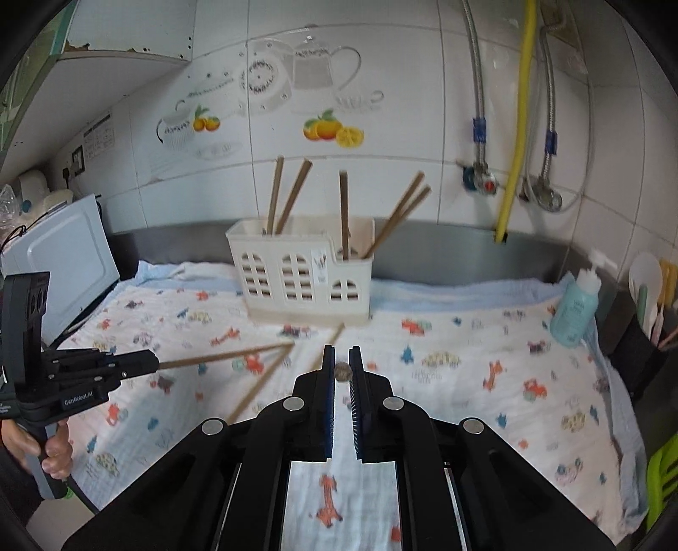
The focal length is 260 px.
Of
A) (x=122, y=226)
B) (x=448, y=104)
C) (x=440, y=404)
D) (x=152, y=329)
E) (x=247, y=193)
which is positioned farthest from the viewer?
(x=122, y=226)

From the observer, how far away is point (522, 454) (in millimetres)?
180

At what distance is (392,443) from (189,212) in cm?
57.8

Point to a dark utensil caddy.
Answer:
(633,359)

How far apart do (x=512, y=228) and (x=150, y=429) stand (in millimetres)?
649

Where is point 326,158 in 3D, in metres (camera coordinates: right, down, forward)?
(-0.020, -0.217, 0.398)

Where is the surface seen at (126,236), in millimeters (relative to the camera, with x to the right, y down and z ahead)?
(-557, -137, 509)

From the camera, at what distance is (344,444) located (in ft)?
0.741

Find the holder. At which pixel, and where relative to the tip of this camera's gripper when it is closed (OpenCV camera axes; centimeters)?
(305, 271), offset (-4.3, -5.7, 20.1)

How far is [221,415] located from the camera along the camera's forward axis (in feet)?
0.821

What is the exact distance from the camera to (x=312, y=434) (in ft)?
0.213

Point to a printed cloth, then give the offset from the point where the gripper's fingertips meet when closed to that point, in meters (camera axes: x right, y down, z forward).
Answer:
(466, 382), offset (0.156, 0.078, 0.148)

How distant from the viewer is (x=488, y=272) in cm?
43.6

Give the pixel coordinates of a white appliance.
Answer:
[64,263]

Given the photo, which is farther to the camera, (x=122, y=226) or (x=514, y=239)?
(x=122, y=226)

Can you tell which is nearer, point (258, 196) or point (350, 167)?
point (350, 167)

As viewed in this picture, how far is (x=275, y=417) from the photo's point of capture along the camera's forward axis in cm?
6.7

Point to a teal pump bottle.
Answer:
(579, 305)

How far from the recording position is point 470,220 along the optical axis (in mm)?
417

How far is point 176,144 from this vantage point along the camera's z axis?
398 millimetres

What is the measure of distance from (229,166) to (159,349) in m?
0.346

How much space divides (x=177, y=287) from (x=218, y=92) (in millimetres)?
401
